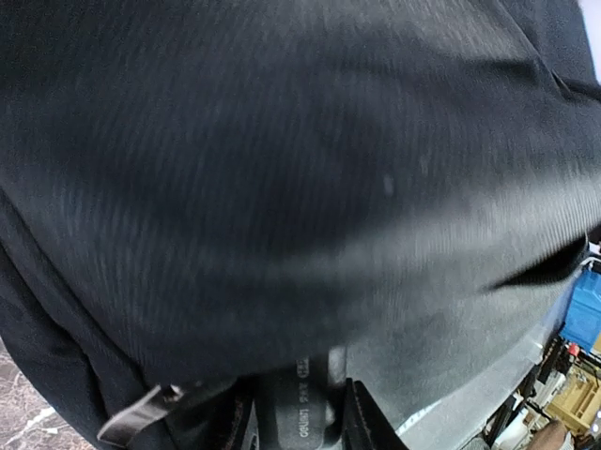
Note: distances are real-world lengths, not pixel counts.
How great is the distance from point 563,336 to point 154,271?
1.054 m

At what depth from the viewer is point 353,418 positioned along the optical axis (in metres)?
0.068

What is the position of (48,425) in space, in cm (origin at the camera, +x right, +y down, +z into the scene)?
(-15.7, 12.8, 13.7)

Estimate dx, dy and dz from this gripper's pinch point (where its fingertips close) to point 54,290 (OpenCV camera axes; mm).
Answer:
(-45, -42, -46)

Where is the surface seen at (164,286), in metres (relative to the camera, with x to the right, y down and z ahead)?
(-0.020, 0.009, 0.046)

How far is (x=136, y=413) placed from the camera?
5.7cm

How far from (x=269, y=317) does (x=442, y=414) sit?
475 millimetres

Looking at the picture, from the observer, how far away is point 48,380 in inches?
2.23

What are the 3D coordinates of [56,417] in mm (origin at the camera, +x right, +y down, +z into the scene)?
(-148, 120, 139)

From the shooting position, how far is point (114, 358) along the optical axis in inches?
2.03

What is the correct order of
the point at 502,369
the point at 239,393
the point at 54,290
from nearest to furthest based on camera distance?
the point at 54,290 → the point at 239,393 → the point at 502,369

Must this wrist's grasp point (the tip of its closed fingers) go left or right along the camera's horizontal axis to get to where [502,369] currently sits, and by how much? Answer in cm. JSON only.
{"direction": "right", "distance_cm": 37.9}

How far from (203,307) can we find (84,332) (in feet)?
0.087

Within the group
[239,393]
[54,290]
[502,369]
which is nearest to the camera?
[54,290]

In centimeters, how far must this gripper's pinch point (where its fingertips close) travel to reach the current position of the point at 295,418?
1.7

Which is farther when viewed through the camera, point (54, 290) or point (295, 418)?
point (295, 418)

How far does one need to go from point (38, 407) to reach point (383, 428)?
0.200m

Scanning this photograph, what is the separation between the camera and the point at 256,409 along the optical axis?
7.5 cm

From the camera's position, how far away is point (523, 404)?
27.14 inches

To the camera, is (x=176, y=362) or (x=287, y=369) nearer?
(x=176, y=362)

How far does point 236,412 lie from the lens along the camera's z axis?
67mm

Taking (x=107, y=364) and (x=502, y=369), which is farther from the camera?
(x=502, y=369)

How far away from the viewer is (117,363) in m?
0.052

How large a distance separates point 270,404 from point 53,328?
0.184ft

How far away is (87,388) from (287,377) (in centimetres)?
4.9

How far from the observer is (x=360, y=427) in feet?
0.206
